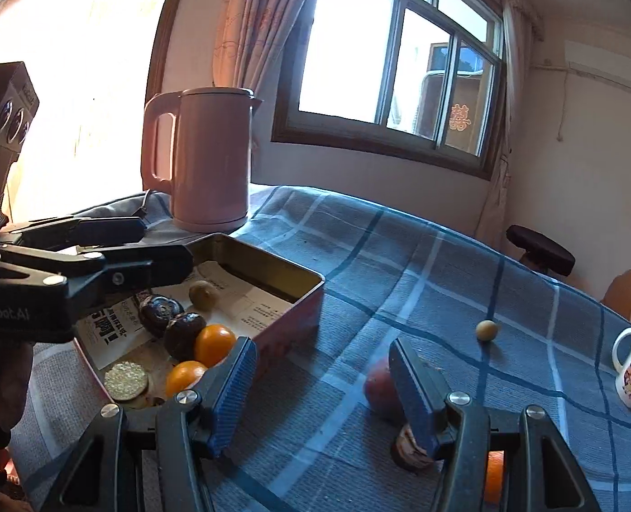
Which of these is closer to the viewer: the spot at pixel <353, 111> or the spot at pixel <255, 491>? the spot at pixel <255, 491>
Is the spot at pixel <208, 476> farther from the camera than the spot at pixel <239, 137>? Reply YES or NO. NO
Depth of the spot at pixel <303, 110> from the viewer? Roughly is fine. 1.19 m
